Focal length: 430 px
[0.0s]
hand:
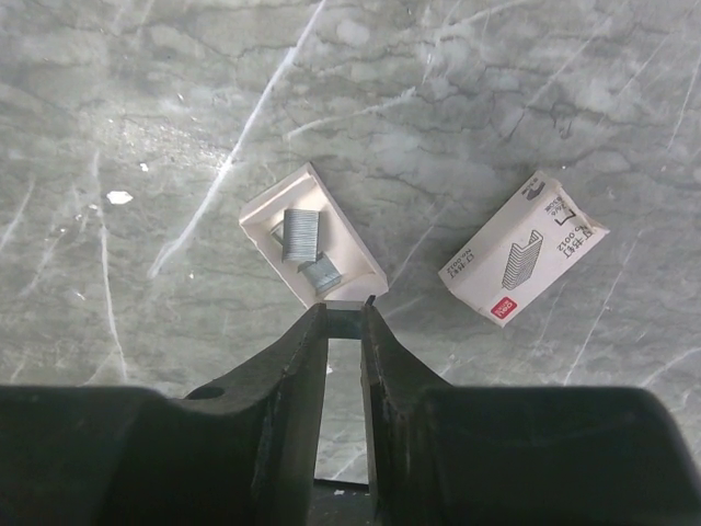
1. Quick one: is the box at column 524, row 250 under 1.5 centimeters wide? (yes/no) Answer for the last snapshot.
No.
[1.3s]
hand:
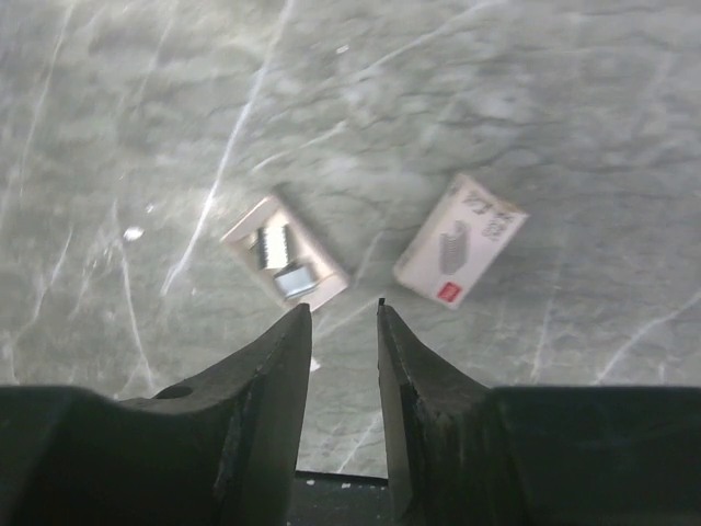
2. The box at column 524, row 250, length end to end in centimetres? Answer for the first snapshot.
5.0 centimeters or so.
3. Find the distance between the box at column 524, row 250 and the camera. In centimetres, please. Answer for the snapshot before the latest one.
The depth is 15.2 centimeters.
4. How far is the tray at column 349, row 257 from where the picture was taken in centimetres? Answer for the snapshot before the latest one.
Maybe 16.8 centimeters.
